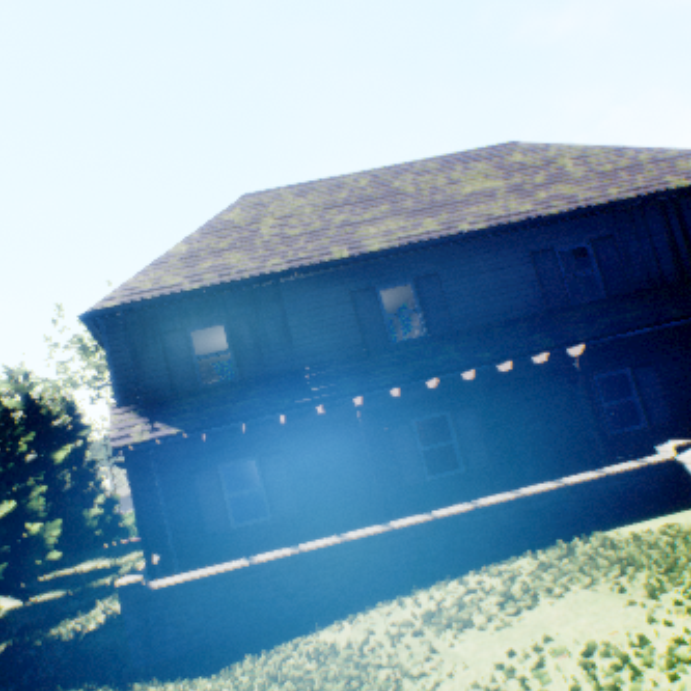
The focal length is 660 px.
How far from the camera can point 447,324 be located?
1785cm

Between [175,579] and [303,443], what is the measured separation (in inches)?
250

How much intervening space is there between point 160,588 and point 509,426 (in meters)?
10.4

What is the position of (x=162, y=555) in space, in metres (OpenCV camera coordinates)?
(-4.42, 5.04, 15.19)

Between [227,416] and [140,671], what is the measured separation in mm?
6019

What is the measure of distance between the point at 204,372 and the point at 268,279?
10548 mm

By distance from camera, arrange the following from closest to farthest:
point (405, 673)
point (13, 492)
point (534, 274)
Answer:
point (405, 673), point (534, 274), point (13, 492)

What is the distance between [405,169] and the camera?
2371 centimetres

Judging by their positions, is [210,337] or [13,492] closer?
[210,337]

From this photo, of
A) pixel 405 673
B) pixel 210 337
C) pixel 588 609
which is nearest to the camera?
pixel 405 673

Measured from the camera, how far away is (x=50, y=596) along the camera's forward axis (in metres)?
22.3

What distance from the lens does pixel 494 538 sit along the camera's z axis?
11.8 metres

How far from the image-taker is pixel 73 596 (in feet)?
66.2

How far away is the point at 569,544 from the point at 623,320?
330 inches

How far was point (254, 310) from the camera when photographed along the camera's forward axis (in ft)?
55.3

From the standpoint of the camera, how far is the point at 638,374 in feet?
61.4

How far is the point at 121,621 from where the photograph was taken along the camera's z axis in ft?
44.5

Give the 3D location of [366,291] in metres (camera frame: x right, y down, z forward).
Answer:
(0.41, -1.36, 17.56)

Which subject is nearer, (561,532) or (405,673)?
(405,673)

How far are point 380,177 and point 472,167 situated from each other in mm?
2962

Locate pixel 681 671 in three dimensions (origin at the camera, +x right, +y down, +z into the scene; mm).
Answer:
(2781, 2772, 5963)

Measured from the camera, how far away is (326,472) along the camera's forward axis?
16.4m

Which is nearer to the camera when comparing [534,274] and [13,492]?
[534,274]
